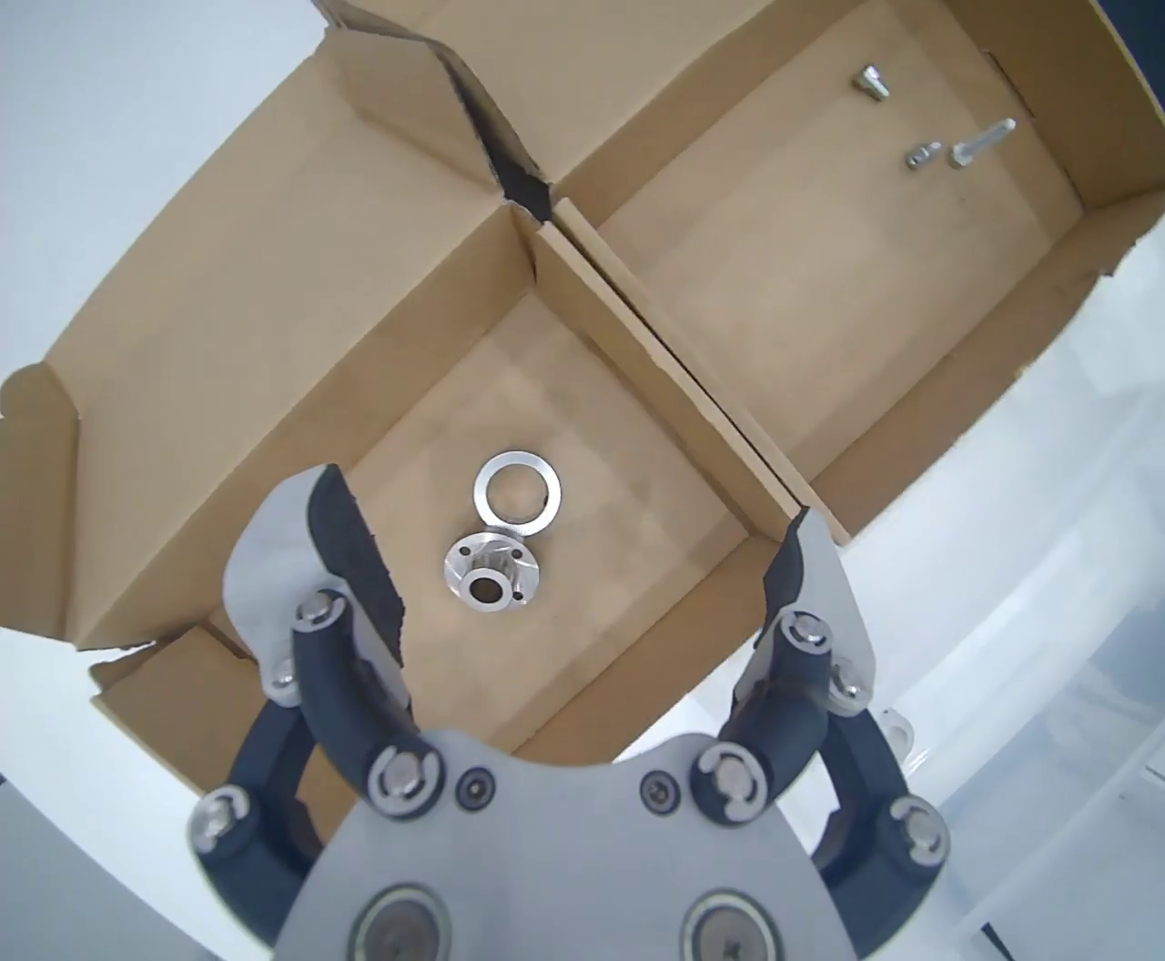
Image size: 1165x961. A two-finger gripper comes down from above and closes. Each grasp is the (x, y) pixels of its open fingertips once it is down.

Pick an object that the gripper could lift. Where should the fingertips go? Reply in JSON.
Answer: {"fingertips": [[451, 512], [562, 541]]}

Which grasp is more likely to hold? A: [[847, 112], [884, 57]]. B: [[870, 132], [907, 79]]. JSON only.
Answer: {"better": "A", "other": "slips"}

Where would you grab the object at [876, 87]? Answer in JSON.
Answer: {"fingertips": [[857, 106], [882, 71]]}

